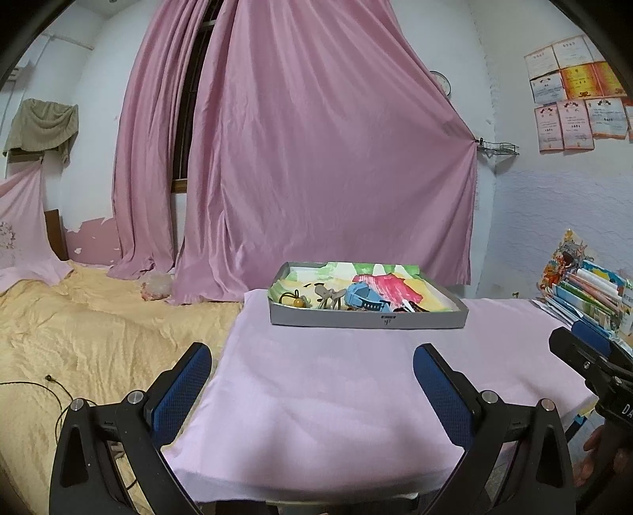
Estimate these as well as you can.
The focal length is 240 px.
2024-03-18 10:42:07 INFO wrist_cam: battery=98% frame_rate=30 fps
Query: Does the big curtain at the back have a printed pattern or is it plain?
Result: Plain pink, with folds
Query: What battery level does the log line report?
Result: The log line reports a battery level of 98%.
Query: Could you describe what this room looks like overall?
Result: It is a lived-in room with a large pink curtain across the back and a bed with a yellow cover on the left. A table draped in pale pink cloth holds a shallow box of assorted items, with books stacked to the right. Sheets of paper that look like certificates are stuck to the right-hand wall.
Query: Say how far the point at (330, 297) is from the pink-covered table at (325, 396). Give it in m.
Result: 0.171 meters.
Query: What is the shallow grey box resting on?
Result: The cloth-covered table
